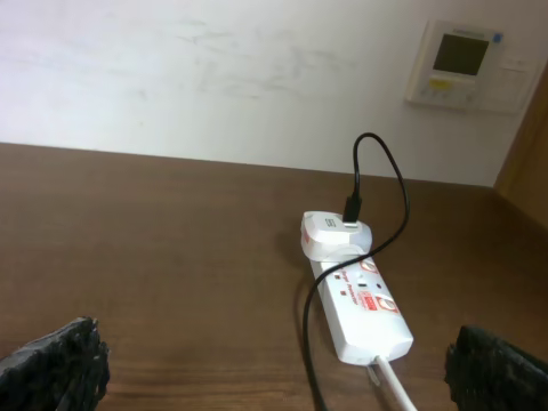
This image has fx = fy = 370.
what depth is the small white panel seen at column 464, row 63 at
Answer: Around 0.595 m
If you stretched a string from the socket seen at column 357, row 303 straight to the small white panel seen at column 464, row 63, how long would it be?
Answer: Around 0.478 m
From where this photo was taken, how far away is the socket seen at column 357, row 303?
Answer: Around 0.330 m
Estimate how far from the lens the point at column 328, row 246 is.
Answer: Around 0.369 m
how far past the point at column 394, row 258 is the point at column 507, row 199, depth-wise
Answer: Around 0.229 m
Could you estimate how far the point at column 283, row 58 is from the camera?
Answer: Around 0.560 m
Compute the depth of the point at column 102, row 138 in camera coordinates.
Answer: Around 0.584 m
